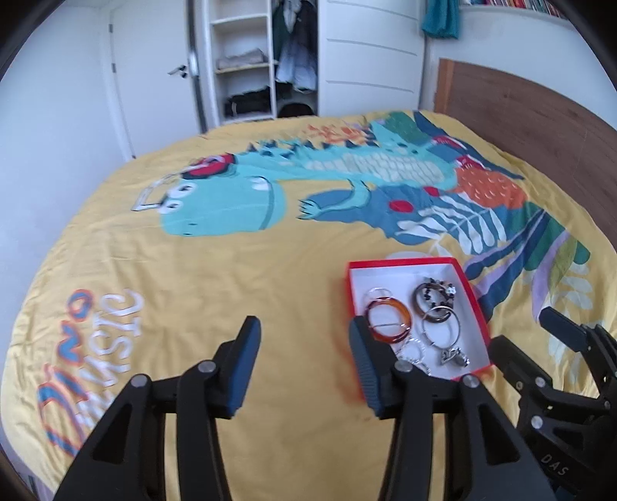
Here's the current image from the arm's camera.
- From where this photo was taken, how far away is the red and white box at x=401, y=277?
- About 14.9 inches
